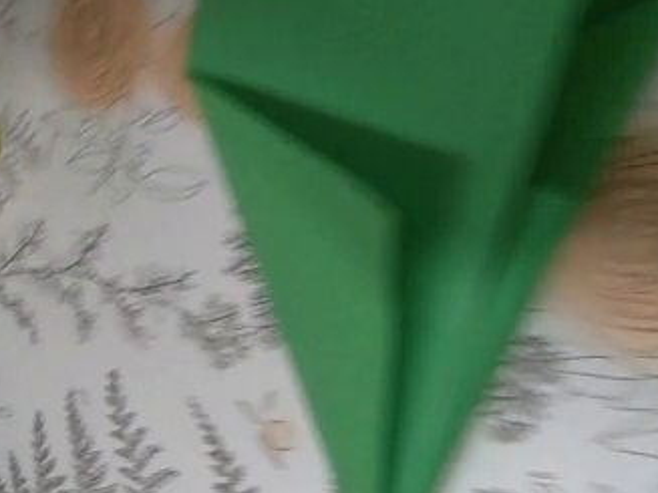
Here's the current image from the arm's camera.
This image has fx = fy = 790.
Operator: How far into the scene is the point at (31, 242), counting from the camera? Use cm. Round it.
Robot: 23 centimeters.
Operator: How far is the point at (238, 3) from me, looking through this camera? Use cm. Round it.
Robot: 18 centimeters.
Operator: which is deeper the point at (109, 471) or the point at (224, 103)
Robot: The point at (109, 471).
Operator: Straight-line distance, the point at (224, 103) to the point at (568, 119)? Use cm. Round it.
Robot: 8 centimeters.
